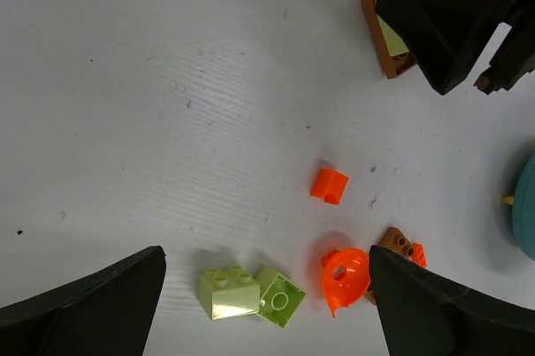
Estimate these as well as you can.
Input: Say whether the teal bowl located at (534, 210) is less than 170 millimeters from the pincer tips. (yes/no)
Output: no
